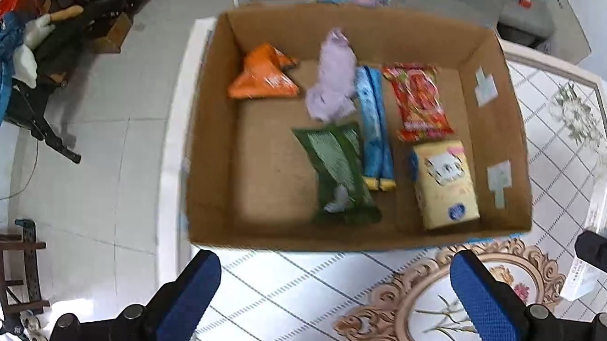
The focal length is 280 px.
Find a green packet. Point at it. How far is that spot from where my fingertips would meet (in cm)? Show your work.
Where the fingertips would meet: pixel (334, 242), depth ≈ 13.1 cm
Green packet: pixel (333, 148), depth ≈ 29.7 cm
Forward = object depth − fingertip depth = 29.7 − 13.1 = 16.6 cm
Right of the fingertips ≈ -0.1 cm
Down from the fingertips ≈ -5.7 cm
Total distance = √(forward² + right² + down²) = √(16.6² + (-0.1)² + (-5.7)²) = 17.6 cm
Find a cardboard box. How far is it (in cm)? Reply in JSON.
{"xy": [251, 181], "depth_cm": 32.4}
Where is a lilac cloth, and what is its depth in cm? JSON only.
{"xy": [328, 100], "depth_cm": 32.0}
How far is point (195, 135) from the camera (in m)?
0.23
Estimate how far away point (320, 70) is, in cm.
32.1
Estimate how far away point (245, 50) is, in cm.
33.4
